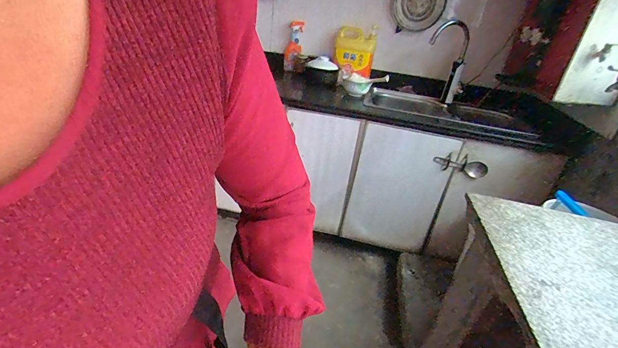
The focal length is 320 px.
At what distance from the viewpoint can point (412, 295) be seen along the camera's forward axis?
1.391 metres

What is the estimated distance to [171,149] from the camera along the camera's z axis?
0.645 ft

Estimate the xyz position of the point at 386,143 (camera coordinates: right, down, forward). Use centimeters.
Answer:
(33.5, -12.9, 138.7)

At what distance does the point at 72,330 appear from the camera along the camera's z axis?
18.0 centimetres

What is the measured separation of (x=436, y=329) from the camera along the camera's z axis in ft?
4.068

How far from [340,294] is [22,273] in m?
1.447

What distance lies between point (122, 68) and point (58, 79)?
2.9 centimetres

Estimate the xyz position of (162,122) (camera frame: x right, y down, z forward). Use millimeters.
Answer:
(-88, -31, 189)

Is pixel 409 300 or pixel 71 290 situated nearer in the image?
pixel 71 290

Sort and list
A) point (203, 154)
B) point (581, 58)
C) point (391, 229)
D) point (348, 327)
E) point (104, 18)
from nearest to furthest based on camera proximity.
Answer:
point (104, 18) < point (203, 154) < point (581, 58) < point (348, 327) < point (391, 229)

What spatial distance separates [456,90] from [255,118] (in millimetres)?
1440

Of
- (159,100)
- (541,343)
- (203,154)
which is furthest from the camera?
(541,343)

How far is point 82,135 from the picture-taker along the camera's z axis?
0.157 meters

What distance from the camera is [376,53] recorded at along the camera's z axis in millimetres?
1673

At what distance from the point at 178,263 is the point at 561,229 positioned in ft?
2.639

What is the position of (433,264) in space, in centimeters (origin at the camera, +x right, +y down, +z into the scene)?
(57.4, 41.8, 146.5)

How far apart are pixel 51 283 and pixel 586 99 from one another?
1414 mm

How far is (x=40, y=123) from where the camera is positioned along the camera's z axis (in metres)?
0.151

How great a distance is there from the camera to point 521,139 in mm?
1239

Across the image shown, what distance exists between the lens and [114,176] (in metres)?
0.175

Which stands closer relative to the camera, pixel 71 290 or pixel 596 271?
pixel 71 290

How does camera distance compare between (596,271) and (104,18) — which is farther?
(596,271)

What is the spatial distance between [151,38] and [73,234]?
115mm
